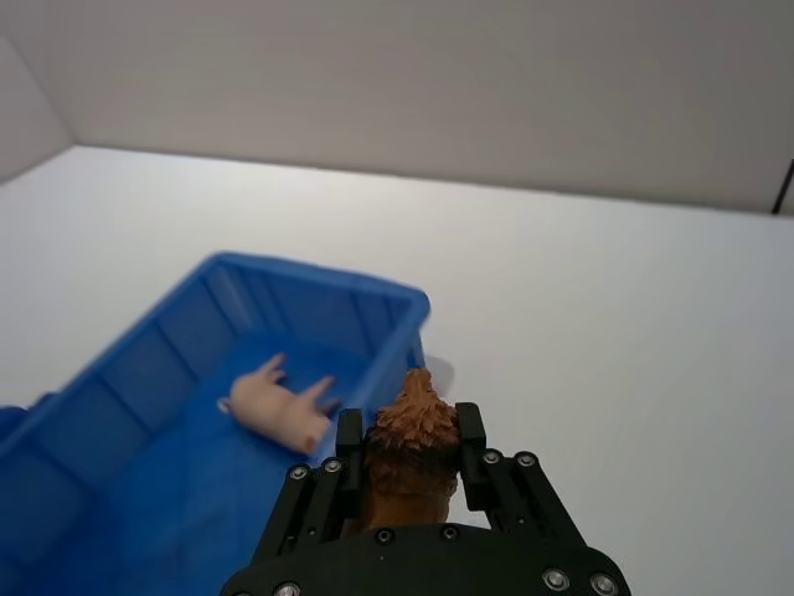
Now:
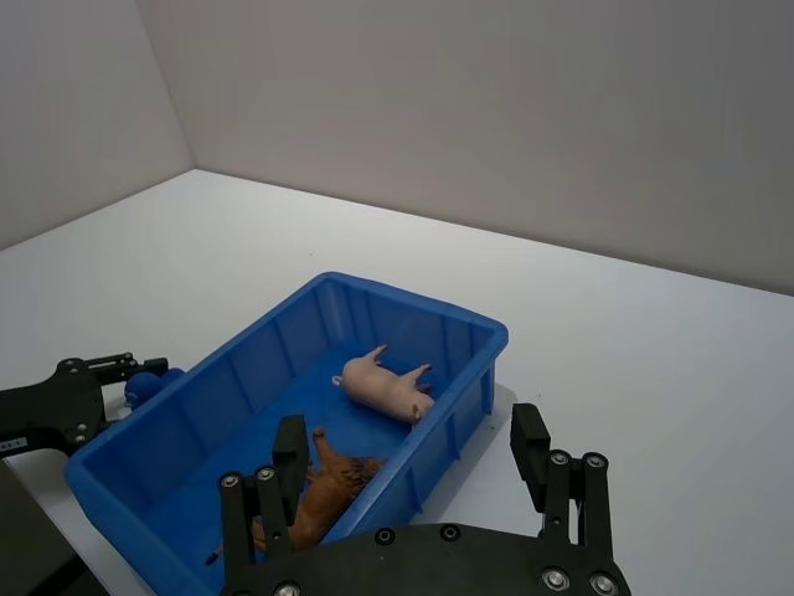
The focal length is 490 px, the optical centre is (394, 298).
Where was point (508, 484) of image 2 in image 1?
hidden
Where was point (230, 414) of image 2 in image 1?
[118, 441]
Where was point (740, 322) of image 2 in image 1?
[683, 247]
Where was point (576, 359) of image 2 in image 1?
[514, 314]
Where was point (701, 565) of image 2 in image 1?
[668, 537]
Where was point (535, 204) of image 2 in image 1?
[454, 142]
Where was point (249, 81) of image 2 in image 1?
[112, 34]
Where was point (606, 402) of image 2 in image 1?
[550, 360]
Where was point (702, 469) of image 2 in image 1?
[660, 423]
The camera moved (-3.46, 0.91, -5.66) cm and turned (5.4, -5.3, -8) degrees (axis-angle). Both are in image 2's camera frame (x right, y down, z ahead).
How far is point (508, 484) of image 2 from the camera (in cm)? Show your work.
Match in image 1: hidden, so can't triangulate
Depth by eye ≈ 32.2 cm
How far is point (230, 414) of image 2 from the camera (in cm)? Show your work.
Match in image 1: (118, 441)
Lens distortion: small
Without the rotation = (118, 441) rotated by (-5.4, 5.3, 8) degrees = (148, 448)
Shift in x = 148 - 230 = -82 px
Pixels from centre = 148 - 394 = -246 px
Depth = (focal length × move right - pixels from centre × move ahead) / shift = (490 × (-3.46) - (-246) × (-5.66)) / (-82) = (-1695.4 - 1392.36) / (-82) = -3087.76 / (-82) = 37.7 cm
